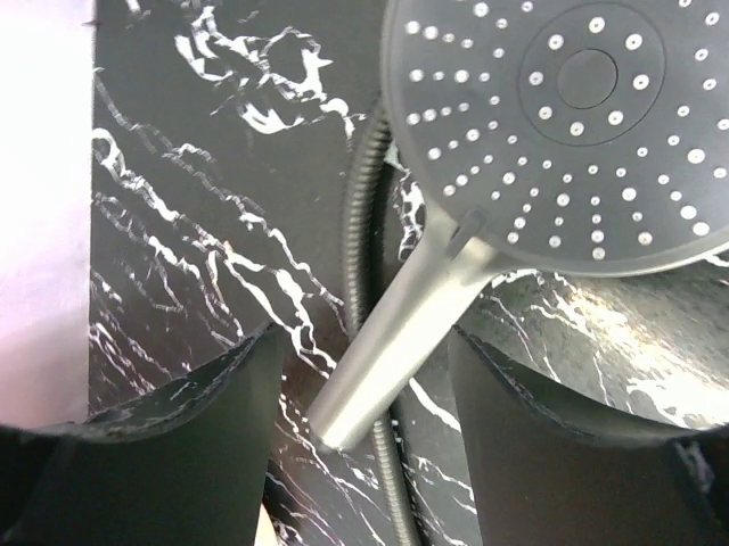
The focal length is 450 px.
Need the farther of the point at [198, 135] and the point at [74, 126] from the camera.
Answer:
That would be the point at [74, 126].
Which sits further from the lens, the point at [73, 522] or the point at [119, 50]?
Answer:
The point at [119, 50] is the more distant one.
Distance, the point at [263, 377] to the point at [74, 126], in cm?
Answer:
I get 27.5cm.
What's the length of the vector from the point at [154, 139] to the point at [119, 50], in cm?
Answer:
Roughly 5.2cm.
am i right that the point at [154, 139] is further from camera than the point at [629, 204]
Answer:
Yes.
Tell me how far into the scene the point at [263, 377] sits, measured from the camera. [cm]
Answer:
About 12.2cm.
